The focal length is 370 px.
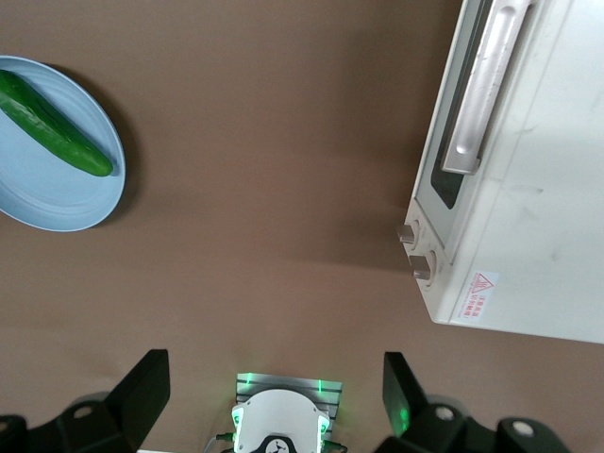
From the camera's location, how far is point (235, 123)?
18.21 inches

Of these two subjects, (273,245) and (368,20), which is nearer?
(368,20)

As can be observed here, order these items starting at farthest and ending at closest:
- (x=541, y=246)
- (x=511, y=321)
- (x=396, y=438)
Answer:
(x=511, y=321) > (x=541, y=246) > (x=396, y=438)

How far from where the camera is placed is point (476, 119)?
0.27m

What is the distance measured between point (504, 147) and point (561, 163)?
44mm

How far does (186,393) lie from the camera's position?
69.4 cm

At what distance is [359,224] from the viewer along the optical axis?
0.52 metres

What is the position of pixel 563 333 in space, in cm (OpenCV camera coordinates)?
(24.1, 10.0, 33.8)

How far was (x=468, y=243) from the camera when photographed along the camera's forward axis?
0.30m

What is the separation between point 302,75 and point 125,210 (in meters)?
0.32

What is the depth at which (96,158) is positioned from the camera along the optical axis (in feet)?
1.51

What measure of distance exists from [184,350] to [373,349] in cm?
33.3

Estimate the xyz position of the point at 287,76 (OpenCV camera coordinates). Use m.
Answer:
(-0.023, -0.181, 0.436)

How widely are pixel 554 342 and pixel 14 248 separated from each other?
0.89m

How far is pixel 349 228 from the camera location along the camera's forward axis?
52.4 cm

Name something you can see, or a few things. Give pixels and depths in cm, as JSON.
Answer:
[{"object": "oven door", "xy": [469, 114], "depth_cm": 26.9}]

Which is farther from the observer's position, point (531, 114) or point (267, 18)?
point (267, 18)

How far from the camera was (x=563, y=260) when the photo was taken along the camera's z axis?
30.1 cm
